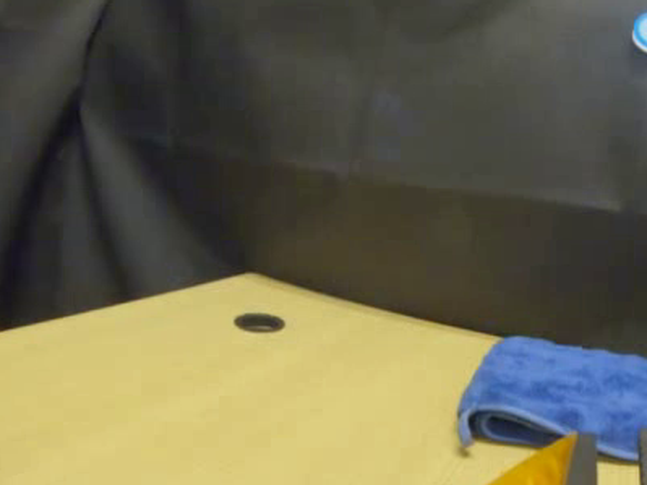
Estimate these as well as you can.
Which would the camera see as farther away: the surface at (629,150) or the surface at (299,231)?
The surface at (299,231).
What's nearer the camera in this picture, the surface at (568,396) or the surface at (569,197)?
The surface at (568,396).
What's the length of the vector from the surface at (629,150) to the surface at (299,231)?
Around 44.9 cm.
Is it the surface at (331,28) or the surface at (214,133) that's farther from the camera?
The surface at (214,133).
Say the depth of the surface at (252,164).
Around 73.3 cm.
